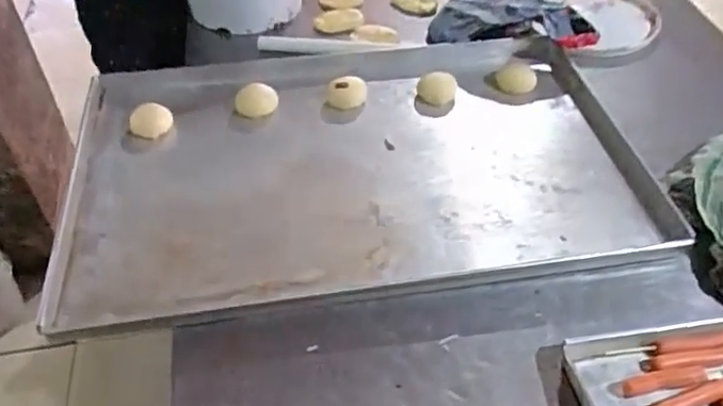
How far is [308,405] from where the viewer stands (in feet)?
2.04

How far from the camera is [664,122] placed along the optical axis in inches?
40.28

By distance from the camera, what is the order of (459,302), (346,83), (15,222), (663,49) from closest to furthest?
(459,302), (346,83), (663,49), (15,222)

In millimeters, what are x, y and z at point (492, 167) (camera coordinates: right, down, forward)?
(170, -46, 836)

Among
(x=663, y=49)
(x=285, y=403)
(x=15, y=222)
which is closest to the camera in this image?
(x=285, y=403)

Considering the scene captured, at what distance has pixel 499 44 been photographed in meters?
1.04

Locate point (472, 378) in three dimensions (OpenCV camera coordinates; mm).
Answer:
(113, 178, 650)

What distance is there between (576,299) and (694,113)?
0.48 metres

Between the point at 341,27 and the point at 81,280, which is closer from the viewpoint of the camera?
the point at 81,280

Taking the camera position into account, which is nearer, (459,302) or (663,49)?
(459,302)

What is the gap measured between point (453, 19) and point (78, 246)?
0.65m

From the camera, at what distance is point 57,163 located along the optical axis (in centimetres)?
179.4

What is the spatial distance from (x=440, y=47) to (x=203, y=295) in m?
0.56

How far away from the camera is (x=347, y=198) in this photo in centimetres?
81.1

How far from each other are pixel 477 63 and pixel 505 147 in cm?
21.6

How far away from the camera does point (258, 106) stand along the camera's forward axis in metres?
0.95

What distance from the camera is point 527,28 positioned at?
1021mm

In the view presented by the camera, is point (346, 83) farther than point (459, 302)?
Yes

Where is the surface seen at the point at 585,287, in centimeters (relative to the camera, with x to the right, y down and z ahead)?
(25.3, 9.5, 72.3)

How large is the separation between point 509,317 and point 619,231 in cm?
18.8

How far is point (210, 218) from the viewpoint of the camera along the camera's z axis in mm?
784

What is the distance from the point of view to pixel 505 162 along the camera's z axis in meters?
0.85

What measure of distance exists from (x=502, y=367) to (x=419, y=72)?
528 millimetres
